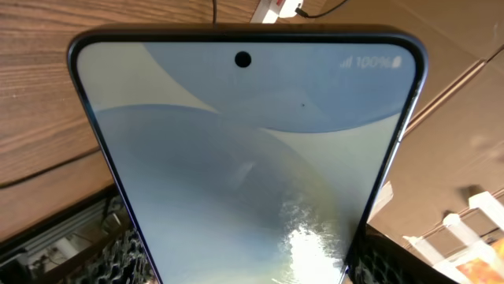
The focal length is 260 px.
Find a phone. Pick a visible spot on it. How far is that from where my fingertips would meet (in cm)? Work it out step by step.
Where the fingertips would meet: pixel (250, 233), depth ≈ 9.5 cm
Phone: pixel (249, 115), depth ≈ 6.2 cm
Forward = object depth - fingertip depth = 6.2 - 9.5 = -3.3 cm
Right of the fingertips ≈ 0.0 cm
Down from the fingertips ≈ -4.0 cm
Straight-line distance = √(forward² + right² + down²) = √((-3.3)² + 0.0² + (-4.0)²) = 5.2 cm
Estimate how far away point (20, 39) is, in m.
0.208
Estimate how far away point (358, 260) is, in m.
0.087
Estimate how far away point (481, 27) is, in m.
0.641
